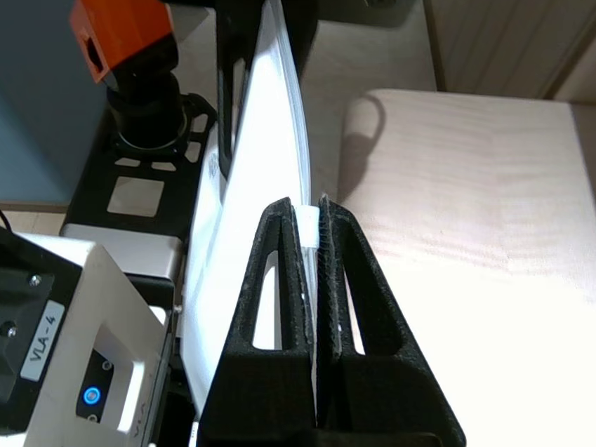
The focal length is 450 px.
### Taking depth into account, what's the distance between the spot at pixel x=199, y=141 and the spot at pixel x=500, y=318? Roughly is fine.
42 centimetres

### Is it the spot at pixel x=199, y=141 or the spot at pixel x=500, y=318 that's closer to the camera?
the spot at pixel x=500, y=318

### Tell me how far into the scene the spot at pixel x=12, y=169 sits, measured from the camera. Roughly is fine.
110 centimetres

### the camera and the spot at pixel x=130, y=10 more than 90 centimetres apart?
nope

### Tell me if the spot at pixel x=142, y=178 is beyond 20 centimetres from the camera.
yep

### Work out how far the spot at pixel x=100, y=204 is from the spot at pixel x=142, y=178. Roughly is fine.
6 centimetres

